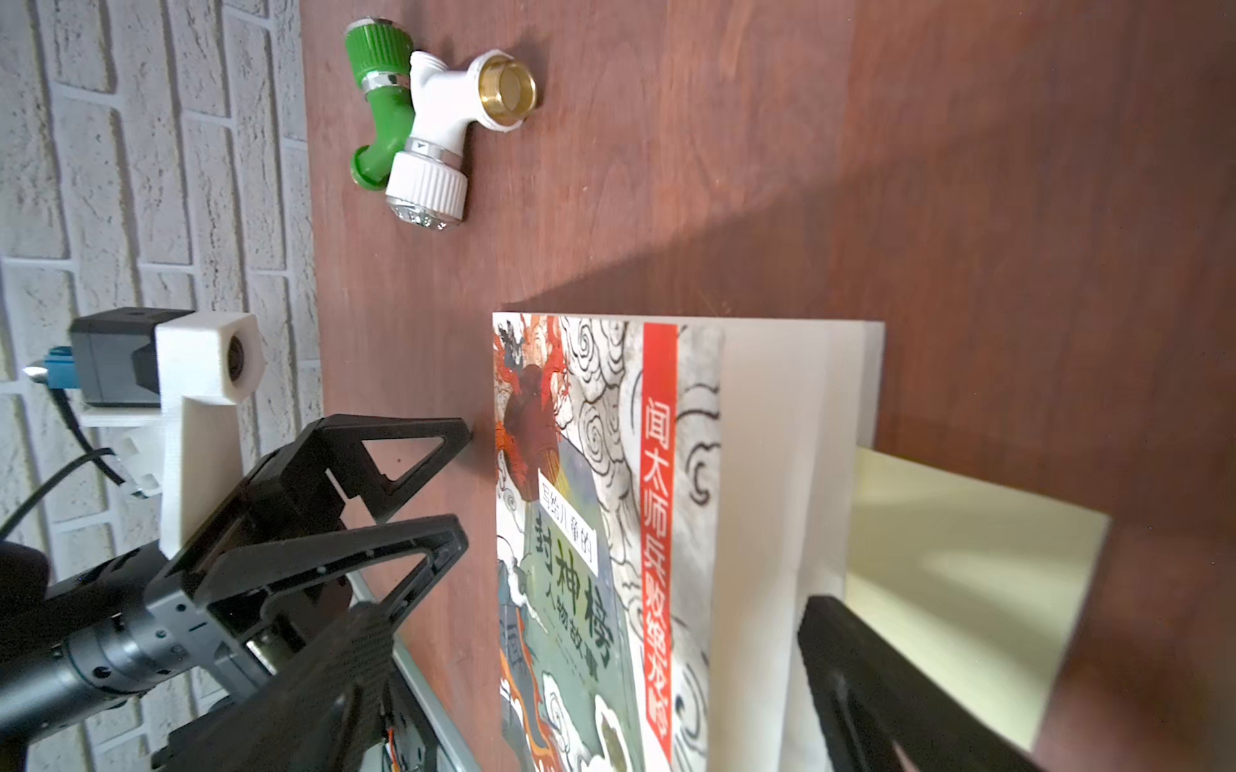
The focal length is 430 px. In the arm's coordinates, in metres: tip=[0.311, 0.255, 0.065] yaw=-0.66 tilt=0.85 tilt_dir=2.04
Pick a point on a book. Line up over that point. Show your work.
Book: pixel (680, 432)
Where the gripper would land: (656, 590)
Offset right in the picture ~ 0.006 m
Offset up in the picture ~ 0.038 m
Picture right, in the arm's axes = (cos(yaw), sin(yaw)) = (cos(-0.66), sin(-0.66)) = (0.790, -0.613)
Picture up, in the arm's axes = (-sin(yaw), cos(yaw)) = (0.613, 0.790)
Move = offset right * picture right + offset up * picture up = 0.006 * (0.790, -0.613) + 0.038 * (0.613, 0.790) = (0.028, 0.026) m
New position = tip + move = (0.311, 0.255) + (0.028, 0.026) = (0.339, 0.281) m
Length of the move = sqrt(0.028**2 + 0.026**2) = 0.038 m
Already lined up (within 0.02 m)? 0.038 >= 0.02, so no
